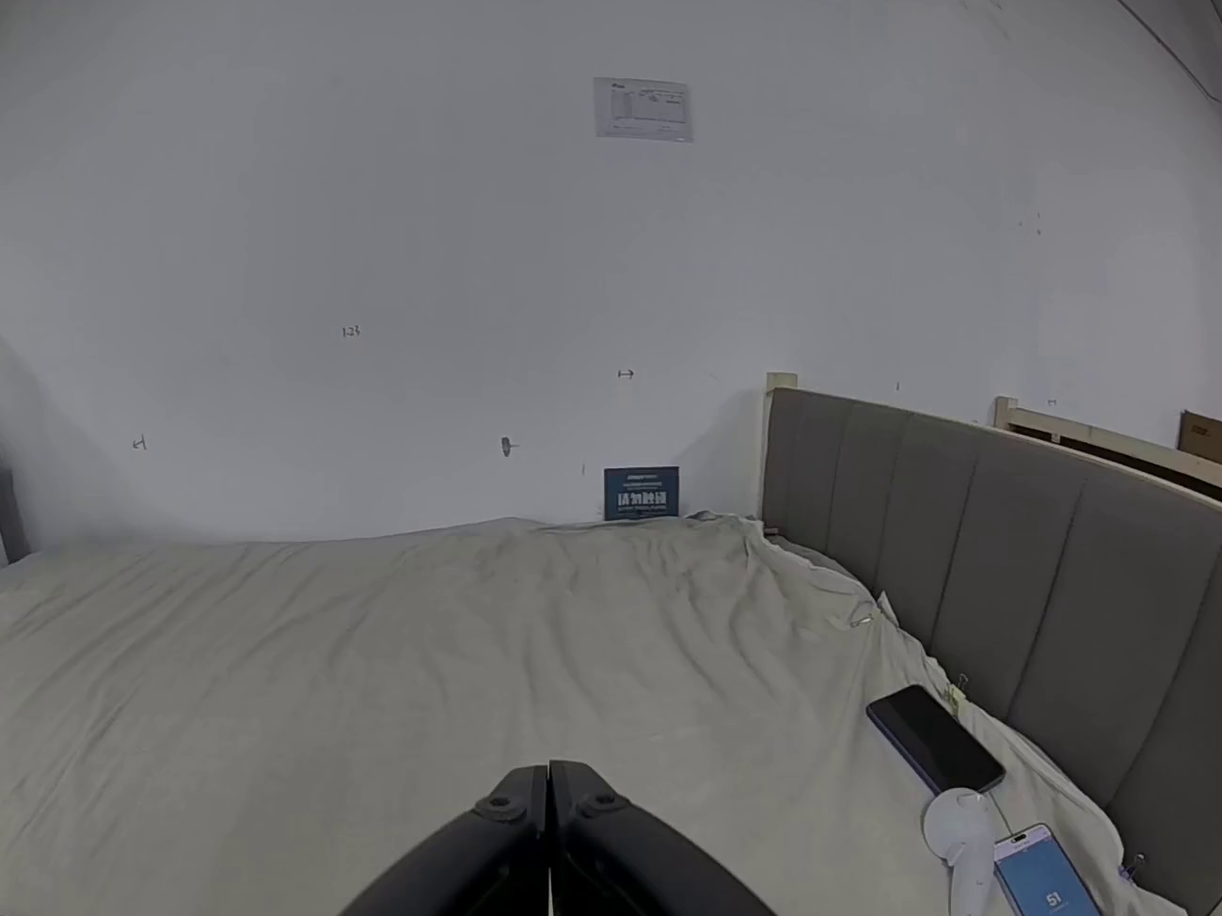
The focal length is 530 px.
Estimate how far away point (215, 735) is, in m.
0.494
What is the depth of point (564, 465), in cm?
121.2
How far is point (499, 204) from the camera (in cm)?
101.6
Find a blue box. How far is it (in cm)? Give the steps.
Position in the image: (642, 493)
Endpoints: (604, 494), (678, 491)
Apparent size = √((678 - 604)² + (494 - 491)²) = 74 px
Actual size ≈ 17.9 cm
Depth = focal length × actual size / apparent size = 530 × 17.9 / 74 = 128.2 cm
